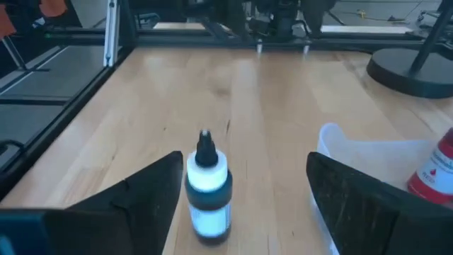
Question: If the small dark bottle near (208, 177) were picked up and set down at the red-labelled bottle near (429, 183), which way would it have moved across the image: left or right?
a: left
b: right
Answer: b: right

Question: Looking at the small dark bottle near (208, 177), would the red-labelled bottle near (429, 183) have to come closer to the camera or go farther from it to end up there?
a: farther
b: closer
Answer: b: closer

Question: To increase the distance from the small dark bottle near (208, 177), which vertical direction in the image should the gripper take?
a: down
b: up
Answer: b: up

